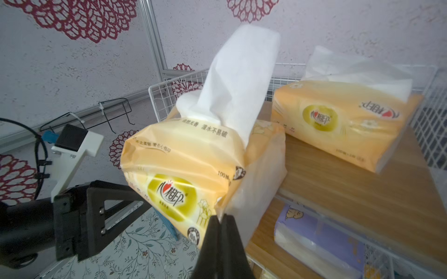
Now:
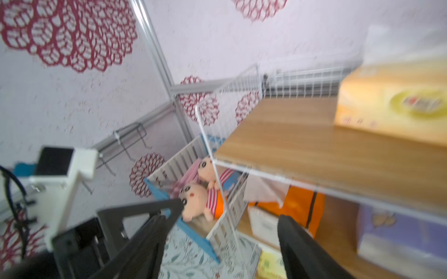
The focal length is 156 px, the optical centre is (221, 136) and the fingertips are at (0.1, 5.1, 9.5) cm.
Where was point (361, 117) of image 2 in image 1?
[285, 122]
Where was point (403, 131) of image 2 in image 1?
[310, 138]
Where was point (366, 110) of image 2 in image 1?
[288, 117]
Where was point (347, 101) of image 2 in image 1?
[278, 107]
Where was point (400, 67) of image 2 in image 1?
[319, 86]
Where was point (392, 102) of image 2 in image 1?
[304, 113]
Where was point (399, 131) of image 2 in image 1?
[308, 138]
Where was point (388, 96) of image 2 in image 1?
[302, 107]
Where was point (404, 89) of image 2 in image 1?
[312, 103]
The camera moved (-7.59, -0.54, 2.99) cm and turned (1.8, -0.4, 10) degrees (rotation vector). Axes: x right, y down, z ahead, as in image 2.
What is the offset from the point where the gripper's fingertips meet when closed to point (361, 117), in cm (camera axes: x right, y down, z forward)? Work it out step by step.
Match in image 1: (285, 122)
Lens distortion: small
With the camera's turn undone = (285, 122) rotated by (-1.8, 0.4, -10) degrees = (283, 116)
Disparity in x = 283 − 361 = -78 px
Pixels from centre = 283 − 221 = 62 px
Depth = (focal length × move right − pixels from centre × move ahead) ÷ disparity = (156 × (-7.59) − 62 × 2.99) ÷ (-78) = (-1184.04 − 185.38) ÷ (-78) = -1369.42 ÷ (-78) = 17.6 cm
Right of the camera = (x − centre x) × depth ÷ focal length = (361 − 221) × 17.6 ÷ 156 = 15.8 cm
Down from the camera = (y − centre y) × depth ÷ focal length = (117 − 136) × 17.6 ÷ 156 = -2.1 cm
From the fingertips = (right, down, depth) − fingertips = (15.8, -2.1, 17.6) − (0.1, 5.1, 9.5) = (15.7, -7.2, 8.1) cm
Between the fingers? no
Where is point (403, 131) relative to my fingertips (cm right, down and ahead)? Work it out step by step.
Match in image 1: (310, 138)
Lens distortion: small
With the camera's turn undone = (310, 138) rotated by (-1.8, 0.4, -10) degrees = (311, 127)
Disparity in x = 311 − 403 = -92 px
Pixels from centre = 311 − 221 = 90 px
Depth = (focal length × move right − pixels from centre × move ahead) ÷ disparity = (156 × (-7.59) − 90 × 2.99) ÷ (-92) = (-1184.04 − 269.1) ÷ (-92) = -1453.14 ÷ (-92) = 15.8 cm
Right of the camera = (x − centre x) × depth ÷ focal length = (403 − 221) × 15.8 ÷ 156 = 18.4 cm
Down from the camera = (y − centre y) × depth ÷ focal length = (131 − 136) × 15.8 ÷ 156 = -0.5 cm
From the fingertips = (right, down, depth) − fingertips = (18.4, -0.5, 15.8) − (0.1, 5.1, 9.5) = (18.3, -5.6, 6.3) cm
Between the fingers? no
